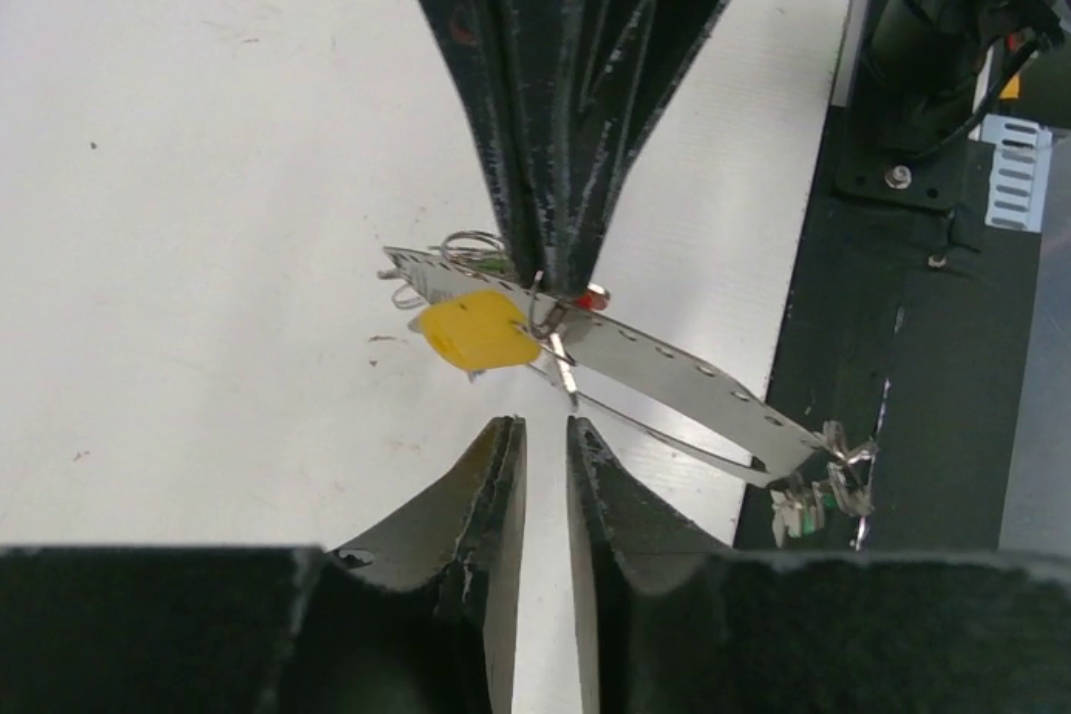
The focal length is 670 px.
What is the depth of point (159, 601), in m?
0.032
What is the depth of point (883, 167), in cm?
38.3
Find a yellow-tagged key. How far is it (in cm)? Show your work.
Position in the image: (472, 326)
Opposite edges: (472, 292), (485, 370)
Span in the image = sqrt((485 - 472)^2 + (370 - 292)^2) = 79 px
Physical span ≈ 2.0 cm
Depth = focal length * physical span / span in the image = 670 * 2.0 / 79 = 17.0 cm
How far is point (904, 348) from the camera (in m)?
0.360
